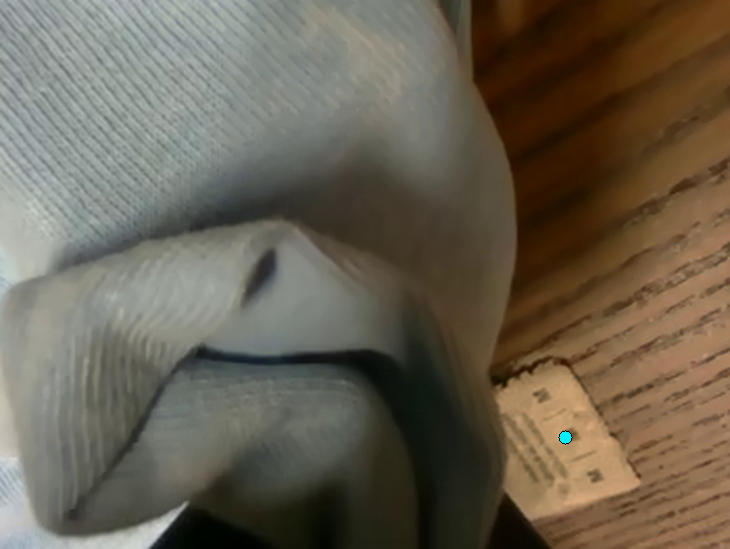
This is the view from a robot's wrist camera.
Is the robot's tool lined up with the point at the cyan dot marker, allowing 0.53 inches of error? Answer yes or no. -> no
